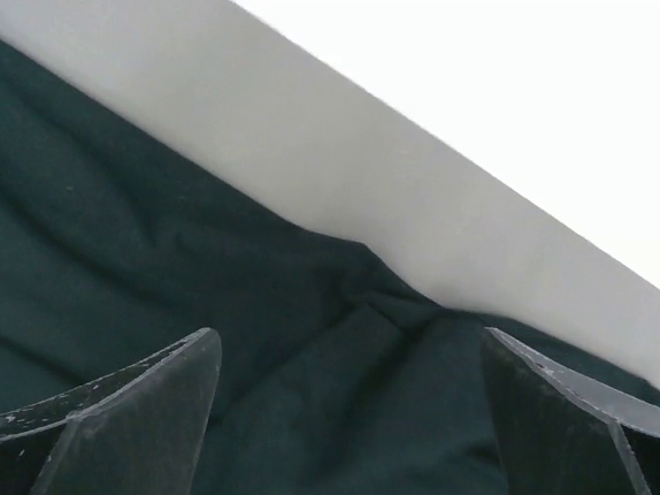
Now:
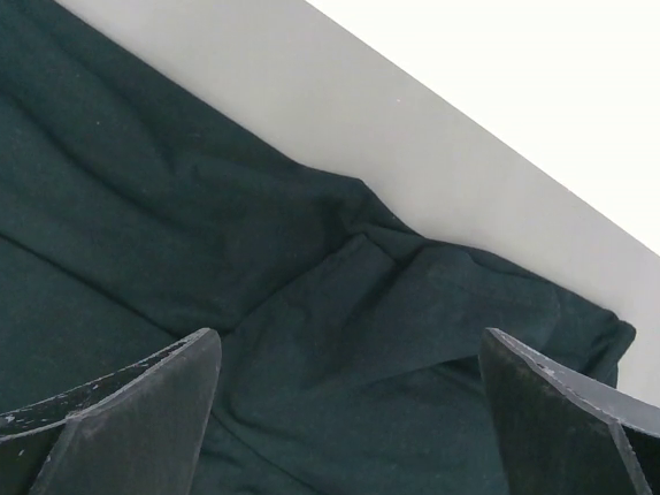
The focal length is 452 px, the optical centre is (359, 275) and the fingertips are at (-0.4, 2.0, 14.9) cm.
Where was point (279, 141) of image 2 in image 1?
[274, 201]
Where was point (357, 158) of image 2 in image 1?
[359, 219]
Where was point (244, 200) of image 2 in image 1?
[233, 270]
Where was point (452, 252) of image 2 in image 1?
[471, 322]
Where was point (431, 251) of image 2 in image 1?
[447, 321]
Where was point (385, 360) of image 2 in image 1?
[395, 449]
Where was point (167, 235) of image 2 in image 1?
[146, 313]
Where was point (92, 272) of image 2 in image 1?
[59, 355]
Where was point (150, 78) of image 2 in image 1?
[130, 137]
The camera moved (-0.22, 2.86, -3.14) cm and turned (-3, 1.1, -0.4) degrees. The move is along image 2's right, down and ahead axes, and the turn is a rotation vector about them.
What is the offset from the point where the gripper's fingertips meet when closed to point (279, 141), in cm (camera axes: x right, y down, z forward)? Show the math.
In image 1: (274, 201)
Lens distortion: small
Without the rotation = (274, 201) rotated by (3, -1.1, 0.4) degrees = (265, 175)
Parallax in y = 175 - 141 = 34 px
Pixels from centre = 175 - 275 = -100 px
Depth = (focal length * move down - pixels from centre * move ahead) / parallax = (452 * 2.86 - (-100) * (-3.14)) / 34 = (1292.72 - 314) / 34 = 978.72 / 34 = 28.8 cm
Right of the camera = (x - centre x) * depth / focal length = (279 - 359) * 28.8 / 452 = -5.1 cm
Down from the camera = (y - centre y) * depth / focal length = (141 - 275) * 28.8 / 452 = -8.5 cm
Offset = (right, down, depth) - fingertips = (-5.1, -8.5, 28.8) - (-0.4, 2.0, 14.9) = (-4.7, -10.5, 13.9) cm
Between the fingers? no
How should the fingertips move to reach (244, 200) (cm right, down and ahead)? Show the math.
In image 1: (233, 270)
Lens distortion: small
Without the rotation = (233, 270) rotated by (3, -1.1, 0.4) degrees = (223, 245)
Parallax in y = 245 - 200 = 45 px
Pixels from centre = 245 - 275 = -30 px
Depth = (focal length * move down - pixels from centre * move ahead) / parallax = (452 * 2.86 - (-30) * (-3.14)) / 45 = (1292.72 - 94.2) / 45 = 1198.52 / 45 = 26.6 cm
Right of the camera = (x - centre x) * depth / focal length = (244 - 359) * 26.6 / 452 = -6.8 cm
Down from the camera = (y - centre y) * depth / focal length = (200 - 275) * 26.6 / 452 = -4.4 cm
Offset = (right, down, depth) - fingertips = (-6.8, -4.4, 26.6) - (-0.4, 2.0, 14.9) = (-6.4, -6.4, 11.7) cm
Between the fingers? no
